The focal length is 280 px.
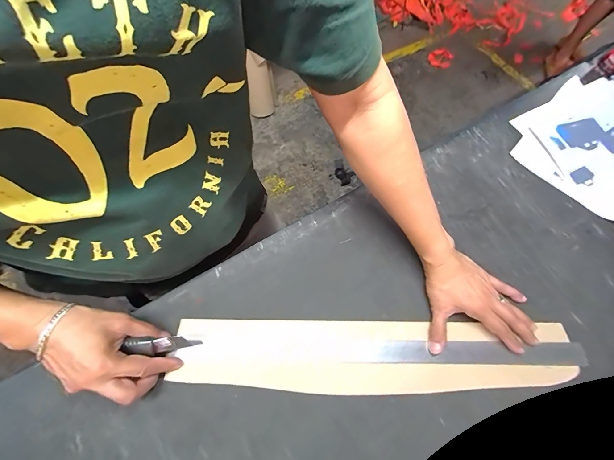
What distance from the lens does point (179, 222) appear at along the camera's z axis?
298 mm

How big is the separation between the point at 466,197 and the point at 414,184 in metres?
0.208

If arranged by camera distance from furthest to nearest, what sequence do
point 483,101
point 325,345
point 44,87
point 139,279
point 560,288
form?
point 483,101 → point 560,288 → point 325,345 → point 139,279 → point 44,87

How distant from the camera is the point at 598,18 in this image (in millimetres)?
1730

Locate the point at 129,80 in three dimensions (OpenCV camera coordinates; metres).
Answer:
(-0.120, -0.102, 0.187)

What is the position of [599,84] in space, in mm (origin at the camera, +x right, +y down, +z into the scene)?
(634, -316, 600)

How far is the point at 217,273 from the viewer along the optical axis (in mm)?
417

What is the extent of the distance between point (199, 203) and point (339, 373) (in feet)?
0.943

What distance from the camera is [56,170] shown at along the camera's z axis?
21.1 cm

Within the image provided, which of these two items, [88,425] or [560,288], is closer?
[88,425]

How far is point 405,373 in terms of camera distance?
0.387m

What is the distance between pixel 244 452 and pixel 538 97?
838mm

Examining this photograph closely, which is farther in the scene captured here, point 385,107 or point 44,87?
point 385,107

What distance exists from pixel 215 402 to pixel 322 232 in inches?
10.97

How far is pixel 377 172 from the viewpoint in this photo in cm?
33.4

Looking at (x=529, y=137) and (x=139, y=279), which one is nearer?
(x=139, y=279)

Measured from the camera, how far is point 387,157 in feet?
1.030

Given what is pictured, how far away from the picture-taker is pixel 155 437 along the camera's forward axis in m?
0.342

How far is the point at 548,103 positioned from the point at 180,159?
2.394ft

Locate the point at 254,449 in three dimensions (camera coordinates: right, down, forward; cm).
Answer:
(-6.6, 27.5, 34.5)

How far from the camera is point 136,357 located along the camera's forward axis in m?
0.325

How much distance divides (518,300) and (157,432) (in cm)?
53.3

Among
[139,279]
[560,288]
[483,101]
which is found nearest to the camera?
[139,279]
